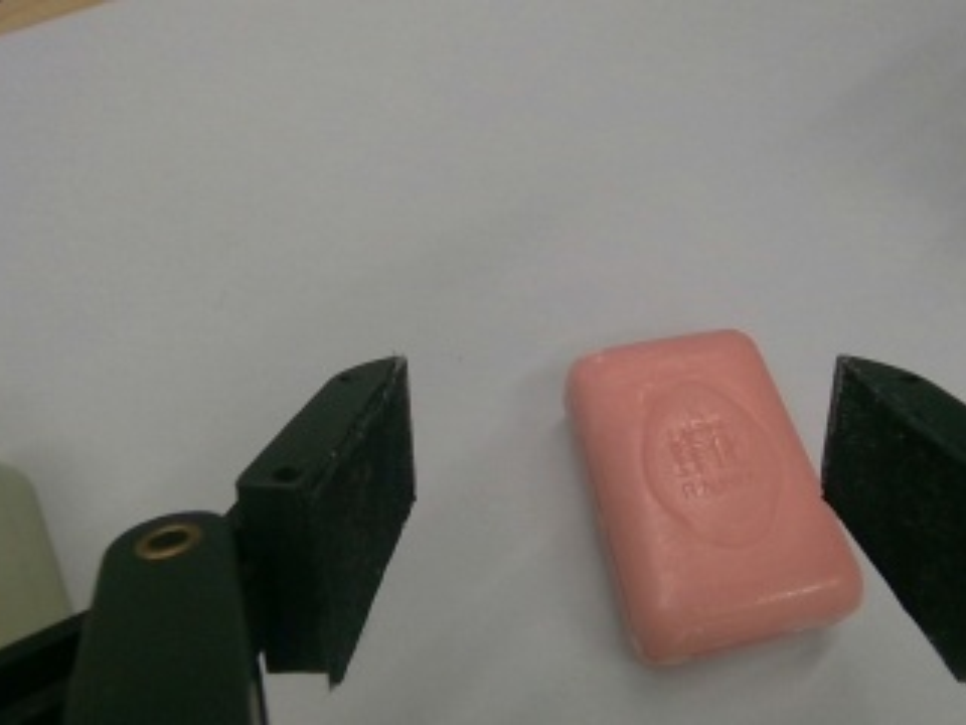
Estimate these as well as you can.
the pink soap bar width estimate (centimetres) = 5.2
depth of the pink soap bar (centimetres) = 14.2
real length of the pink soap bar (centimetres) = 7.3
